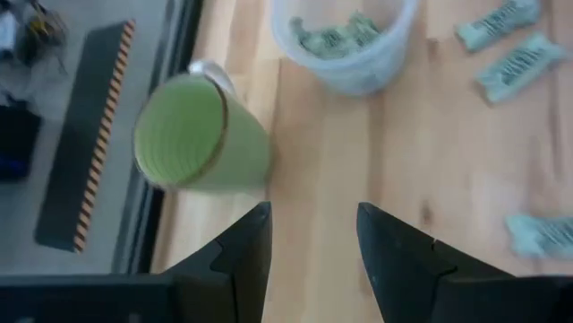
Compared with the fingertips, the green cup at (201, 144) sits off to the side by 8.3 cm to the left.
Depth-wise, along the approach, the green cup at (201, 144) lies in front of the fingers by 13.3 cm.
